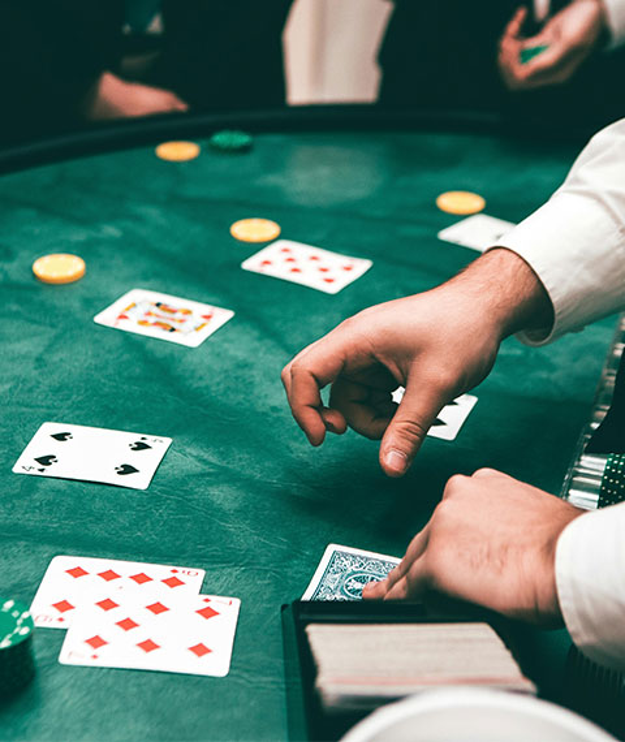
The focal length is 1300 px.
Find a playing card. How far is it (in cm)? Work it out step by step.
Position in the image: (155, 635)
Edges: (65, 639), (235, 632)
Apparent span = √((235 - 65)² + (639 - 632)²) = 170 px
Real span ≈ 8.5 cm
Distance = focal length × real span / apparent span = 1300 × 8.5 / 170 = 65.0 cm
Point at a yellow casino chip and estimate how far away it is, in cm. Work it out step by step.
Position in the image: (59, 268)
Edges: (33, 270), (85, 267)
Apparent span = √((85 - 33)² + (270 - 267)²) = 52 px
Real span ≈ 4.0 cm
Distance = focal length × real span / apparent span = 1300 × 4.0 / 52 = 100.0 cm
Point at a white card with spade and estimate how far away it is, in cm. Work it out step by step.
Position in the image: (93, 454)
Edges: (22, 452), (162, 458)
Apparent span = √((162 - 22)² + (458 - 452)²) = 140 px
Real span ≈ 8.4 cm
Distance = focal length × real span / apparent span = 1300 × 8.4 / 140 = 78.0 cm
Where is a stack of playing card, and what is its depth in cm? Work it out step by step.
Position in the image: (408, 661)
Edges: (317, 664), (512, 659)
Apparent span = √((512 - 317)² + (664 - 659)²) = 195 px
Real span ≈ 8.4 cm
Distance = focal length × real span / apparent span = 1300 × 8.4 / 195 = 56.0 cm
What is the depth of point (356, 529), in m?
0.741
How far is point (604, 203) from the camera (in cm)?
85.1
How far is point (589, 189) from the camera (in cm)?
85.8
